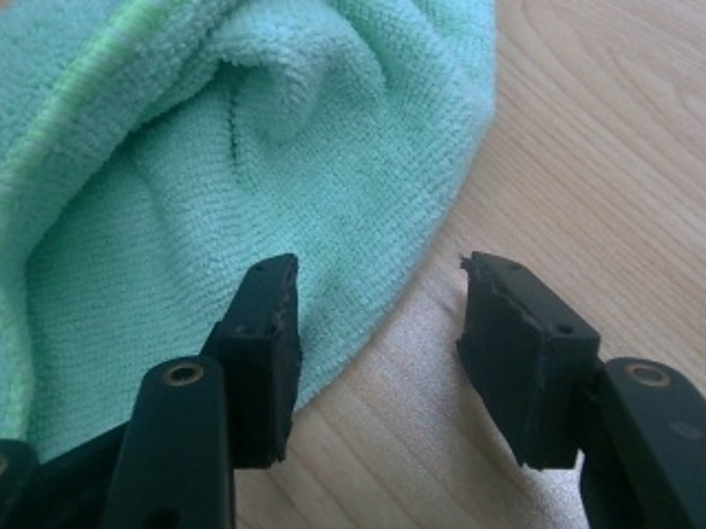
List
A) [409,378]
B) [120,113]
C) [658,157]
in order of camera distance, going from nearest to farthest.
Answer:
1. [120,113]
2. [409,378]
3. [658,157]

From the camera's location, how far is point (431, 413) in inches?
4.11

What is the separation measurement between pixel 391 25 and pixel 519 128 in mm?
53

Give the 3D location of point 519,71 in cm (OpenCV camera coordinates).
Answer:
(4.9, -5.7, 14.2)

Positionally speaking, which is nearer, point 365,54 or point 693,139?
point 365,54

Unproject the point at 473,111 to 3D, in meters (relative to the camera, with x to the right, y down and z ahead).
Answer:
(0.024, -0.031, 0.098)

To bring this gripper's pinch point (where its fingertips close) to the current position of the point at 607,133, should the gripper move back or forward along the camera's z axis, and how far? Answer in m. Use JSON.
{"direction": "forward", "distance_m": 0.019}

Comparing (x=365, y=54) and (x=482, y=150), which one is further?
(x=482, y=150)

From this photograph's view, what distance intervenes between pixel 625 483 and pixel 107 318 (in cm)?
9.1

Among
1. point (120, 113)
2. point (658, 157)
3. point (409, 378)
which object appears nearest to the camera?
point (120, 113)

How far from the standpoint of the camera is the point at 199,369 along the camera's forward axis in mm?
62

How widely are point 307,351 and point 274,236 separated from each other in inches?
1.06

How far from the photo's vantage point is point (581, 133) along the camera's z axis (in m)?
0.132

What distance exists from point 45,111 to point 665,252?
5.31 inches

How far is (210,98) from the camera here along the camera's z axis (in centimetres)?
10.2

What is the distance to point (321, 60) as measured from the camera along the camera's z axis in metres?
0.095

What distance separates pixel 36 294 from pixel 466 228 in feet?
0.320

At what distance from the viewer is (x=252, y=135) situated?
102 mm

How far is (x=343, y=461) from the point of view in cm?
10.1

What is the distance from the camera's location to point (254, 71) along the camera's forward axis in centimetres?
9.8

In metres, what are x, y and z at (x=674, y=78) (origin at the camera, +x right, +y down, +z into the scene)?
(0.092, -0.053, 0.138)

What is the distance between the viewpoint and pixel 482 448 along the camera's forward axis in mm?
101

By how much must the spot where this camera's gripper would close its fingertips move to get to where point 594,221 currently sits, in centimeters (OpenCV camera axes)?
(5.5, -1.7, 0.9)

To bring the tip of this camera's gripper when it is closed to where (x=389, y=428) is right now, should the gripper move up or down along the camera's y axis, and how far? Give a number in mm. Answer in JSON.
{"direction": "down", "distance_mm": 29}

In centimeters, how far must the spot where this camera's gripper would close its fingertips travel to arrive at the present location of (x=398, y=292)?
1.1

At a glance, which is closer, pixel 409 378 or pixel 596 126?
pixel 409 378

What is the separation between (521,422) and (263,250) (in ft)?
0.198
